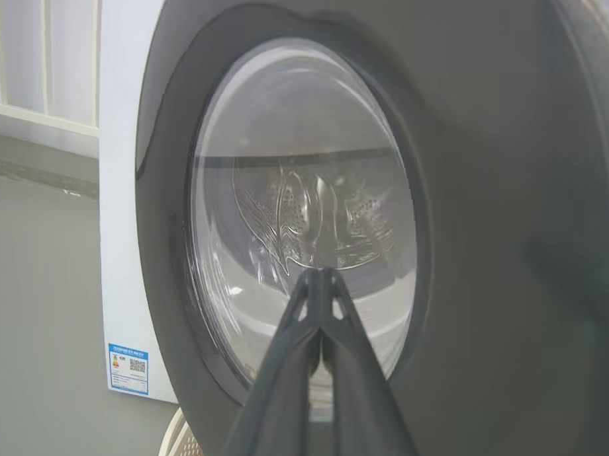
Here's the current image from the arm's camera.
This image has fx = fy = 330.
Prompt: Of the point at (45, 229) and the point at (10, 346), which has the smaller depth?
Response: The point at (10, 346)

Prompt: Does the point at (22, 198) appear deeper in the image than the point at (79, 334)? Yes or no?
Response: Yes

Prompt: Not the pixel distance, the real one: how far is the point at (79, 334) from the point at (0, 99)? A rough figure will do.
Response: 95 centimetres

Prompt: Work out how far the point at (51, 52) is from the camera's viewpoint. A rough figure will do.
Response: 104 centimetres

Prompt: How much distance separates the camera from the point at (0, 99)? A rough figure will do.
Response: 110 centimetres

